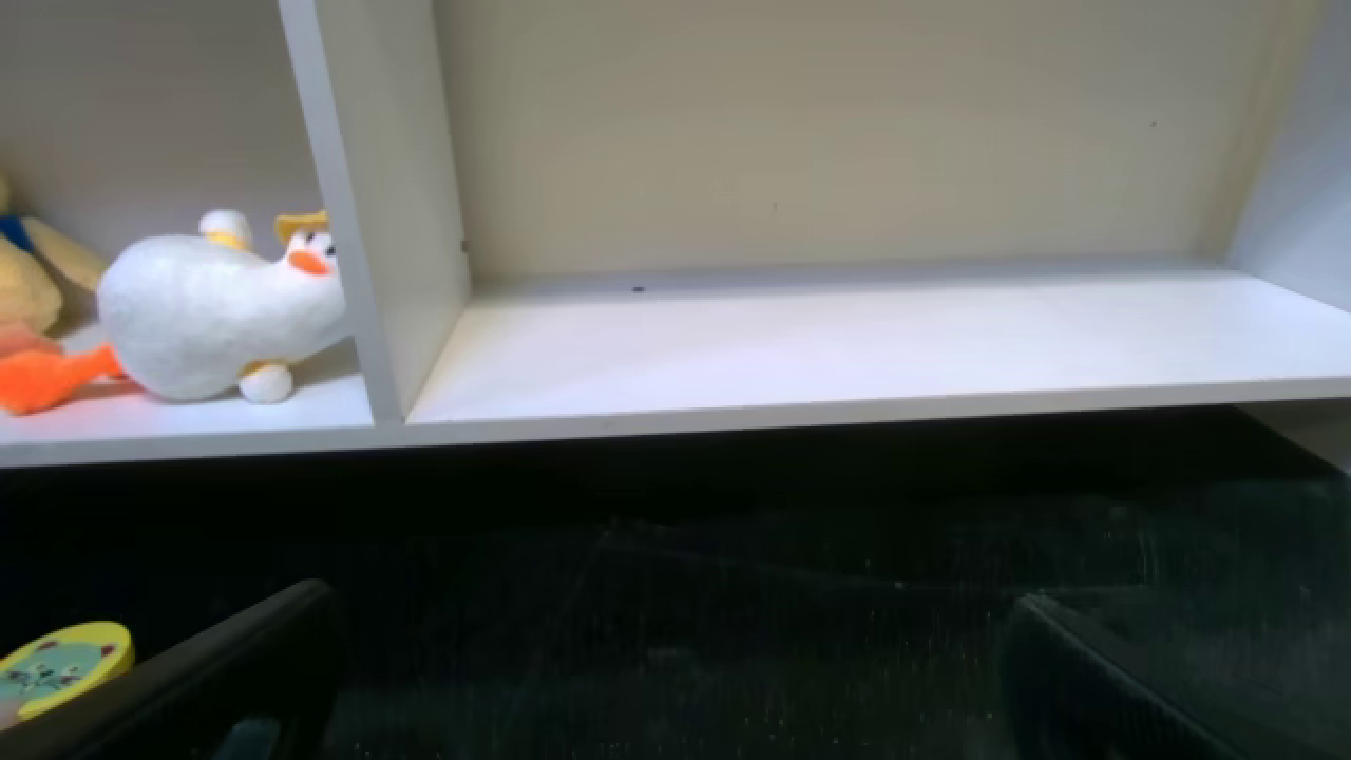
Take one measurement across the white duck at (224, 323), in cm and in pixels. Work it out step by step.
Actual size ≈ 9.0 cm
Edge pixels: (224, 210), (224, 391)
Apparent size = 391 - 210 = 181 px
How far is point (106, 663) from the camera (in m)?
0.281
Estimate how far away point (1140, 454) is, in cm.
43.2
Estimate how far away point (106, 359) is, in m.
0.330
